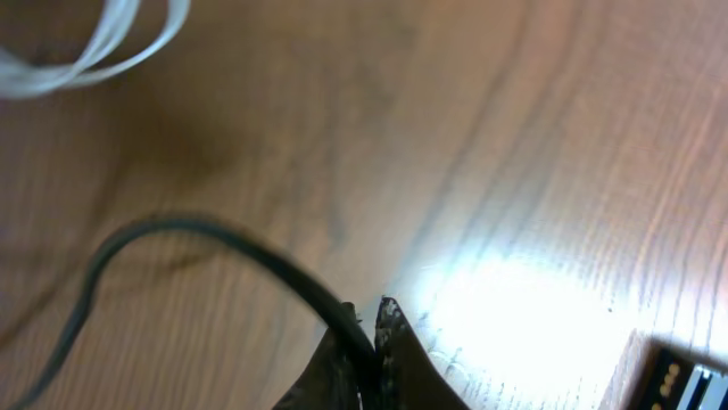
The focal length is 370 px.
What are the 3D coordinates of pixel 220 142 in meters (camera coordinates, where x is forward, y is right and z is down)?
(0.182, -0.069, -0.030)

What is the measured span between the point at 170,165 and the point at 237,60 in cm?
6.1

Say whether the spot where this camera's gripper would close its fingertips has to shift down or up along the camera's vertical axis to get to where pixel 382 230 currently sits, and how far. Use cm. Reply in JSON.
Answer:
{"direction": "up", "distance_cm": 2.0}

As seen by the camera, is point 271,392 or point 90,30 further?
point 271,392

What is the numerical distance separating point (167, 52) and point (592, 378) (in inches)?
11.61

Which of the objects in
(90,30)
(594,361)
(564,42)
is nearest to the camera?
(90,30)

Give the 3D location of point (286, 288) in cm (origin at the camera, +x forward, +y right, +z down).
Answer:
(19.3, -3.9, 4.5)

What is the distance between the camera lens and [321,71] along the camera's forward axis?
0.185m

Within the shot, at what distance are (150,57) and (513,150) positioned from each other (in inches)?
7.45

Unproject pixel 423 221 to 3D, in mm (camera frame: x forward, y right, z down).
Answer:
(198, 34, 10)

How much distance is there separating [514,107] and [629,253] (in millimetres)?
111

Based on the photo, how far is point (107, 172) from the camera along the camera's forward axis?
0.178 m

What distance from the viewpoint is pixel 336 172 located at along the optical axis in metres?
0.190

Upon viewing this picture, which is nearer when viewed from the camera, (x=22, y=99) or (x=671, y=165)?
(x=22, y=99)

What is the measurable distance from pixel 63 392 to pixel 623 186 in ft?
1.053

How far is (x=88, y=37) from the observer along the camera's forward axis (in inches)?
6.68

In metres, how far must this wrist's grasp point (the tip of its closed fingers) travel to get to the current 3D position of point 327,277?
0.102

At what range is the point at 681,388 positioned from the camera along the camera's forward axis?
21.1 cm

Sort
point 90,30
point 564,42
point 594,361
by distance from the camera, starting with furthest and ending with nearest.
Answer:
point 594,361 > point 564,42 > point 90,30

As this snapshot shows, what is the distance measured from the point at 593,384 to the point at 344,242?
17.5 cm

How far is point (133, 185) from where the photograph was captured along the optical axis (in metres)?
0.179

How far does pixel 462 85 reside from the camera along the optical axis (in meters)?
0.193

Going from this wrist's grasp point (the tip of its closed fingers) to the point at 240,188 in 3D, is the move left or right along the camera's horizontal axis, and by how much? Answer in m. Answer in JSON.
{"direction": "left", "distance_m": 0.060}

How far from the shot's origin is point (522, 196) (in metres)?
0.203

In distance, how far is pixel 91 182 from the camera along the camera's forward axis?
0.177 meters

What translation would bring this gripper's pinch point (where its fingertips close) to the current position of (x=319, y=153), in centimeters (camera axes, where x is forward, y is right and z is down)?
(9.4, -2.1, -6.0)
